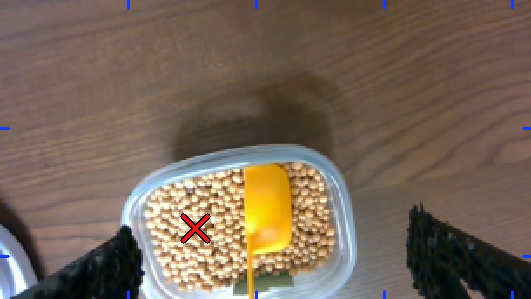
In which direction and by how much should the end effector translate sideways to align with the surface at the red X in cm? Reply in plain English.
Approximately 5.2 centimetres left.
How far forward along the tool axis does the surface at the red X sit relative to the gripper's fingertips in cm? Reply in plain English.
Estimated 8.9 centimetres.
